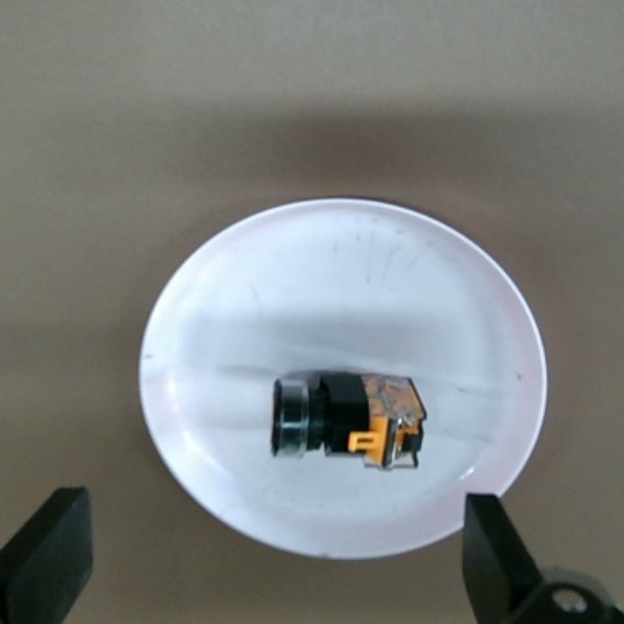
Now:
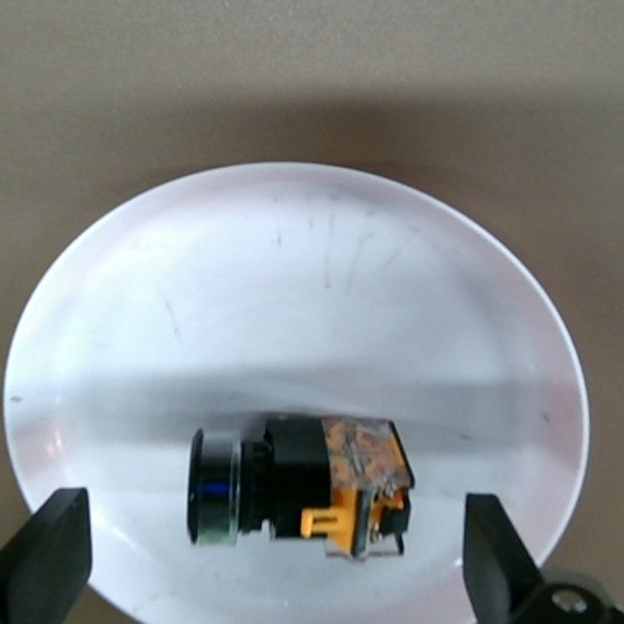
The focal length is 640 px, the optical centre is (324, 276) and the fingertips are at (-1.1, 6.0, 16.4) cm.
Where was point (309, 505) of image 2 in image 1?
[354, 429]
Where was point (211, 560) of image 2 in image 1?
[278, 476]
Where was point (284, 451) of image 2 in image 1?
[336, 395]
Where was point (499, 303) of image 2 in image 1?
[488, 298]
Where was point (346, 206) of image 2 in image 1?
[383, 227]
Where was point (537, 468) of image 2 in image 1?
[512, 411]
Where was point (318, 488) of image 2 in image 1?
[361, 418]
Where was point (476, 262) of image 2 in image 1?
[473, 269]
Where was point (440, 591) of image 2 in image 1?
[442, 501]
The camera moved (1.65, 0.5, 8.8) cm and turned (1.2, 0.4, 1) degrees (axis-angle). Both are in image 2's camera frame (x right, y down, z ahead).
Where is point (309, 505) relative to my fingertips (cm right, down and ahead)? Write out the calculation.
In image 1: (354, 429)
Lens distortion: small
With the camera's turn undone = (354, 429) rotated by (-1.2, -0.4, -1) degrees = (352, 443)
Parallax in y = 443 - 505 = -62 px
Pixels from centre = 443 - 276 = 167 px
Depth = (focal length · move down - pixels from centre · move ahead) / parallax = (640 · 0.5 - 167 · 8.8) / (-62) = (320 - 1469.6) / (-62) = -1149.6 / (-62) = 18.5 cm
Right of the camera = (x - centre x) · depth / focal length = (309 - 324) · 18.5 / 640 = -0.4 cm
Down from the camera = (y - centre y) · depth / focal length = (505 - 276) · 18.5 / 640 = 6.6 cm
From the fingertips = (right, down, depth) - fingertips = (-0.4, 6.6, 18.5) - (-1.1, 6.0, 16.4) = (0.7, 0.6, 2.1) cm
Is that point where the fingertips would close? no
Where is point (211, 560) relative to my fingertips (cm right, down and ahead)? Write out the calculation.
In image 1: (278, 476)
Lens distortion: small
With the camera's turn undone = (278, 476) rotated by (-1.2, -0.4, -1) degrees = (277, 492)
Parallax in y = 492 - 560 = -68 px
Pixels from centre = 492 - 276 = 216 px
Depth = (focal length · move down - pixels from centre · move ahead) / parallax = (640 · 0.5 - 216 · 8.8) / (-68) = (320 - 1900.8) / (-68) = -1580.8 / (-68) = 23.2 cm
Right of the camera = (x - centre x) · depth / focal length = (211 - 324) · 23.2 / 640 = -4.1 cm
Down from the camera = (y - centre y) · depth / focal length = (560 - 276) · 23.2 / 640 = 10.3 cm
From the fingertips = (right, down, depth) - fingertips = (-4.1, 10.3, 23.2) - (-1.1, 6.0, 16.4) = (-3.0, 4.3, 6.8) cm
Is that point where the fingertips would close? no
